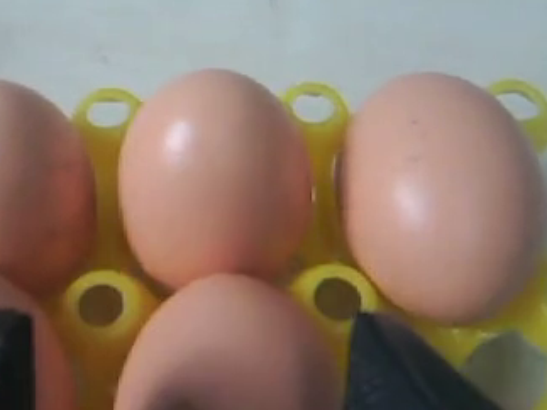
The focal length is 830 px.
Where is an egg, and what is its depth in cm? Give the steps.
Pixel: (444, 195)
Edges: (443, 75), (443, 322)
Span in pixels = 322 - 75 = 247 px
Real span ~ 5.1 cm
Distance = focal length * real span / span in pixels = 830 * 5.1 / 247 = 17.1 cm
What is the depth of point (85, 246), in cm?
17.0
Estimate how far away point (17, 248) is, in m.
0.158
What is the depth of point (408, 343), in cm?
10.6
